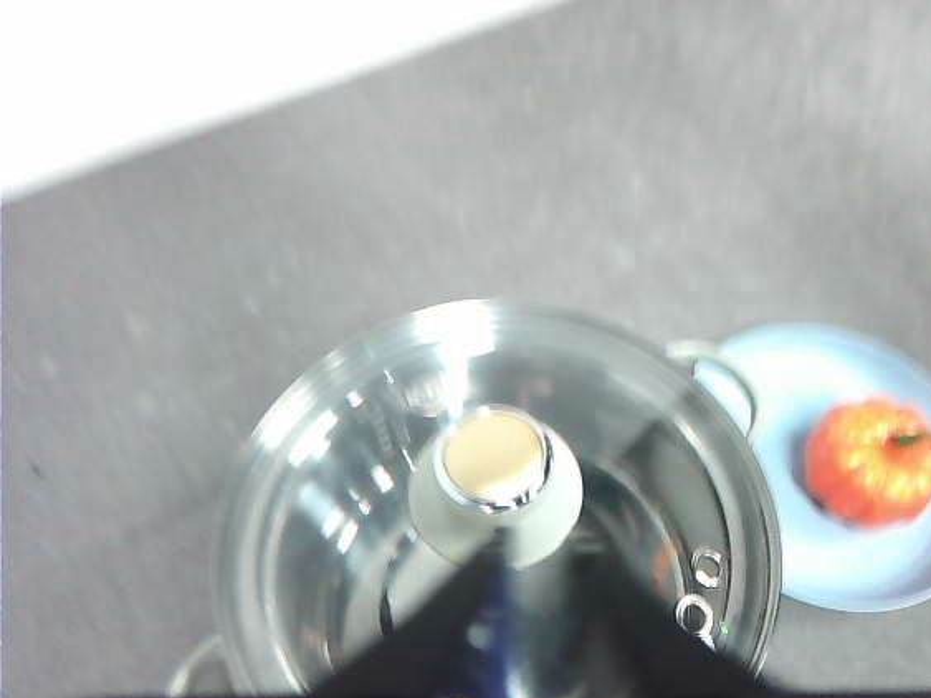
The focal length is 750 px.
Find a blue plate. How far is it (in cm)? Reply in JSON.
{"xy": [799, 371], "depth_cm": 53.3}
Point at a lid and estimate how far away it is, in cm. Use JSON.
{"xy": [324, 561], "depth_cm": 36.9}
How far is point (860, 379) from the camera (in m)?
0.529
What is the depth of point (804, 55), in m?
0.752
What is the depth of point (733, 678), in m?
0.080
